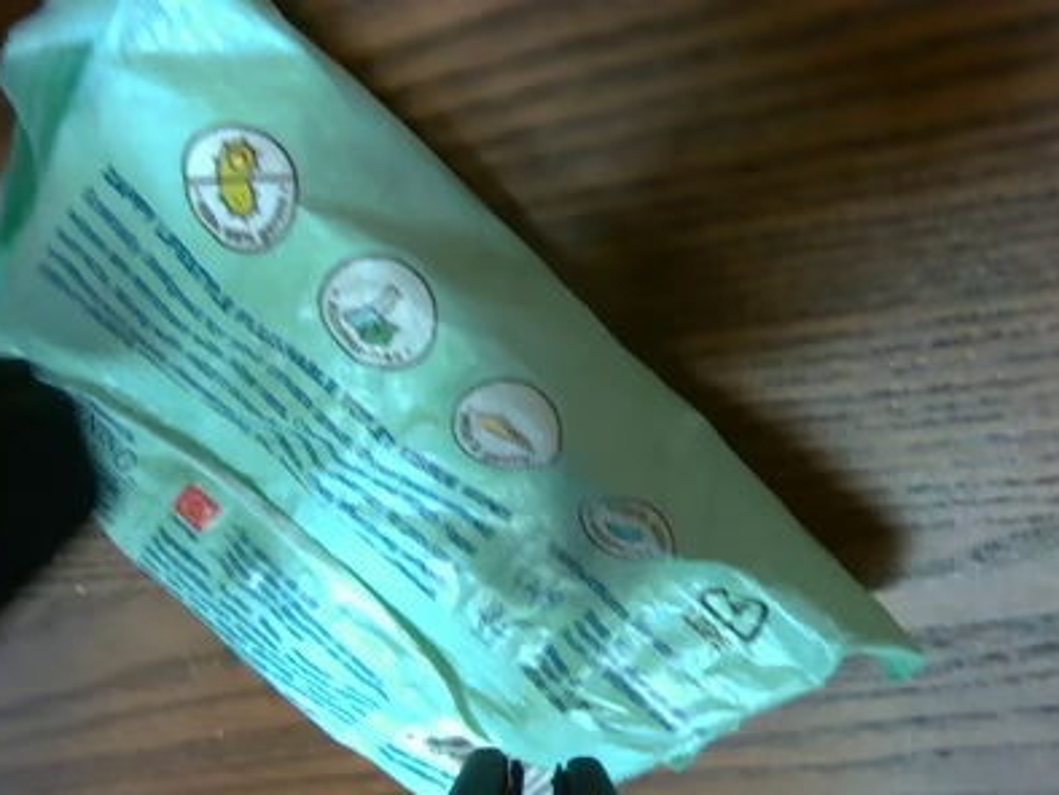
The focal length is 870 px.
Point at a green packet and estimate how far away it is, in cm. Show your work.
Position in the image: (469, 535)
Edge pixels: (0, 80), (692, 759)
Apparent size = sqrt((692 - 0)**2 + (759 - 80)**2) = 969 px
Physical size ~ 11.6 cm
Distance from the camera = focal length * physical size / apparent size = 870 * 11.6 / 969 = 10.4 cm
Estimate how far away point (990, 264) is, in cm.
9.6
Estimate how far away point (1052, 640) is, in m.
0.118
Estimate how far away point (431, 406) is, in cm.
9.8
